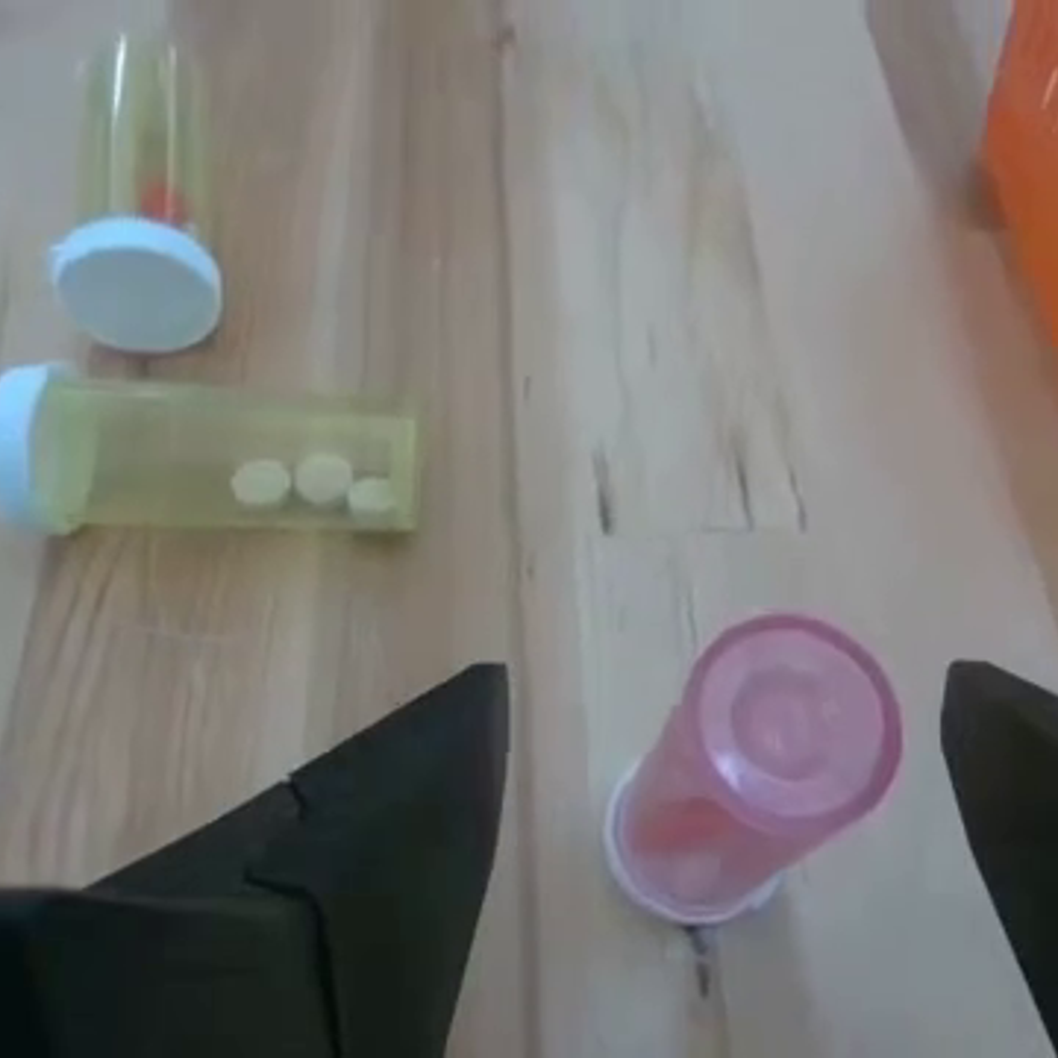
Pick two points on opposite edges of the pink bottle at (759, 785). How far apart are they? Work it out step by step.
Actual size ≈ 1.9 cm
Endpoints: (680, 706), (819, 845)
Size in pixels = √((819 - 680)² + (845 - 706)²) = 197 px
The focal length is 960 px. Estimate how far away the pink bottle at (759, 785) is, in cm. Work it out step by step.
Distance = focal length × actual size / size in pixels = 960 × 1.9 / 197 = 9.3 cm
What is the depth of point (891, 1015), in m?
0.140
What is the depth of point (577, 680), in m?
0.158
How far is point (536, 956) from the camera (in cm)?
13.7
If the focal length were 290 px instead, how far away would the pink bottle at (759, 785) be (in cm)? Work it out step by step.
Distance = focal length × actual size / size in pixels = 290 × 1.9 / 197 = 2.8 cm
